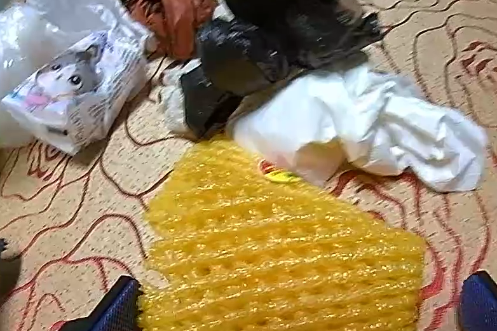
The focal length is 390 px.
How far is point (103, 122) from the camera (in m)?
0.183
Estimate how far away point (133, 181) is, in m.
0.169
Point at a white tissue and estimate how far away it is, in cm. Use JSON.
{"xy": [343, 114], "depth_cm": 13.2}
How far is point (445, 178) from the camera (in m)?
0.142
